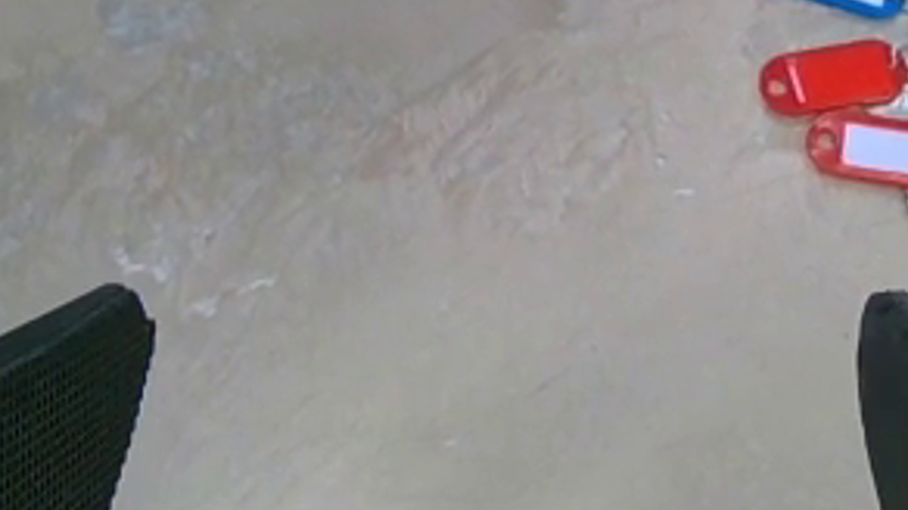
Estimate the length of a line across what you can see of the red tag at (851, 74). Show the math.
Real size ≈ 4.7 cm
Edge pixels: (764, 89), (905, 65)
Size in pixels = √((905 - 764)² + (89 - 65)²) = 143 px
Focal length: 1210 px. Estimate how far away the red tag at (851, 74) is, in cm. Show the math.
Distance from the camera = focal length × real size / size in pixels = 1210 × 4.7 / 143 = 39.8 cm
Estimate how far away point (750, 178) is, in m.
0.385
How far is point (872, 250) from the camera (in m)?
0.379
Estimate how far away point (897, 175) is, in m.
0.381
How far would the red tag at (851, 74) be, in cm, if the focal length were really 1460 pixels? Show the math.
Distance from the camera = focal length × real size / size in pixels = 1460 × 4.7 / 143 = 48.0 cm
